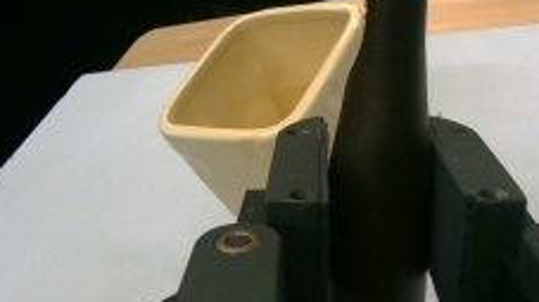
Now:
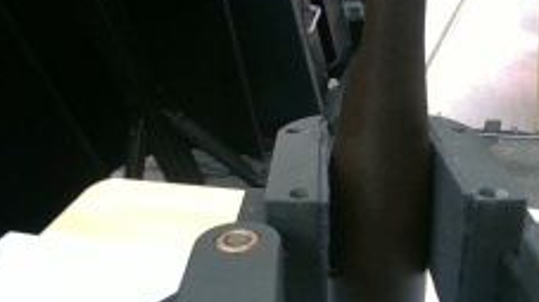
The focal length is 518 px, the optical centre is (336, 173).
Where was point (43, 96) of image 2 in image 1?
[100, 3]
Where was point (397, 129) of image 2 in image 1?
on the gripper
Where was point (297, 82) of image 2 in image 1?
out of view
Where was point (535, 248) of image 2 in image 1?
on the gripper
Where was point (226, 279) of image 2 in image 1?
on the gripper
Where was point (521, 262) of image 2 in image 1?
on the gripper
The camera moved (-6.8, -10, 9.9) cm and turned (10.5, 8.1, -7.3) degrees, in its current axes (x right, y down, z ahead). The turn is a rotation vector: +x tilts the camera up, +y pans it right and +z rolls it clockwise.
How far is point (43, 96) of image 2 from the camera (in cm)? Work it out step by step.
In image 1: (100, 3)
Lens distortion: small
Corrected for the turn = (100, 3) rotated by (-10.5, -8.1, 7.3) degrees = (38, 61)
Shift in y = 61 − 96 = -35 px
Pixels from centre = 61 − 173 = -112 px
Depth = (focal length × move down − pixels from centre × move ahead) ÷ shift = (518 × (-10) − (-112) × 9.9) ÷ (-35) = (-5180 − (-1108.8)) ÷ (-35) = -4071.2 ÷ (-35) = 116.3 cm
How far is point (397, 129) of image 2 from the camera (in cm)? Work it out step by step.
In image 1: it moves with the camera, so can't triangulate
Depth by eye ≈ 9.2 cm
